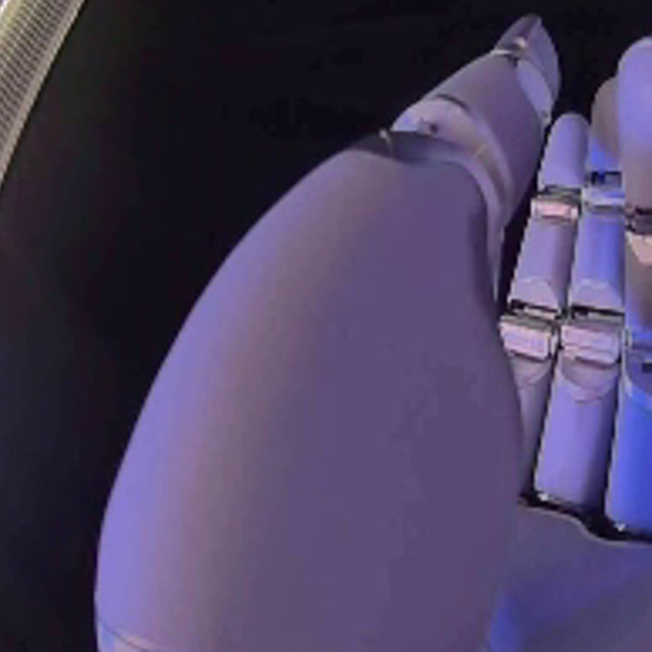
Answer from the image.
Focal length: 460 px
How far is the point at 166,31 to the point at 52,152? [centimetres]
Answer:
Close to 39.5 centimetres.
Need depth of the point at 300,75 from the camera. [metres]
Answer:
0.780 metres from the camera.
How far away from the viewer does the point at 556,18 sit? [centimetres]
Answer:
59.5 centimetres, roughly.
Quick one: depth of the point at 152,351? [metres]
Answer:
That's 0.803 metres.
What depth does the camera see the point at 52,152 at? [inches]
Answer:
The camera is 41.8 inches from the point at 52,152.
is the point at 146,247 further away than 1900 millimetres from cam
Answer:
No
